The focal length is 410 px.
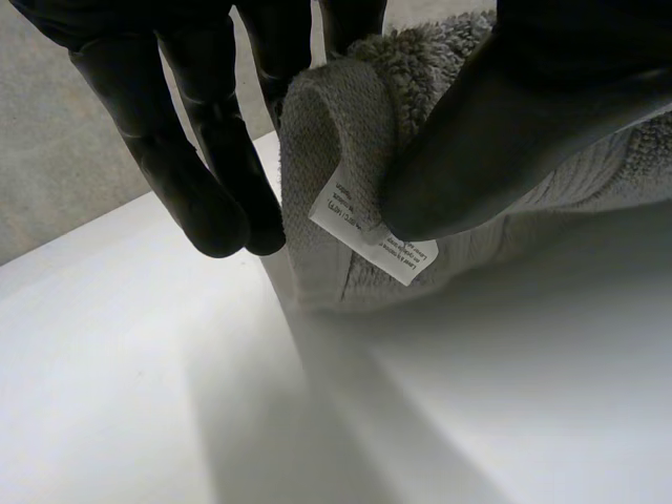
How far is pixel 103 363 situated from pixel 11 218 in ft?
1.424

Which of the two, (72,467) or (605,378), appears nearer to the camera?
(605,378)

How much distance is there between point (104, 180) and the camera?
2.032ft

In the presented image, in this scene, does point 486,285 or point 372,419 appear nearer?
point 372,419

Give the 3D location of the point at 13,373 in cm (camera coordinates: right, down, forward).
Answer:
(-26.2, 9.5, 33.0)

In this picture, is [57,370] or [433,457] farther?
[57,370]

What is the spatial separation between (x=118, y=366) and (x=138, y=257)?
0.577ft

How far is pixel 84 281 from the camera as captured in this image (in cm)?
43.2

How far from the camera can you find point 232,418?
0.217 metres

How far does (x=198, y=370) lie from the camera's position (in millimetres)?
258

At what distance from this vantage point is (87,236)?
56.4cm

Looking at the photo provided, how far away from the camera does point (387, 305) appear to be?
24.7 cm

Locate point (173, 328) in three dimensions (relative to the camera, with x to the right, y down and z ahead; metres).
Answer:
(-0.120, 0.054, 0.303)

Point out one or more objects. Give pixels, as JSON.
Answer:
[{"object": "white label", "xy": [374, 244]}]

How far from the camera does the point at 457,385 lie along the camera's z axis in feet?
0.624

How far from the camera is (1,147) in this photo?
0.551m

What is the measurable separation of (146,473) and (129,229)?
386 millimetres

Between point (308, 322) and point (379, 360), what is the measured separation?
0.197 ft
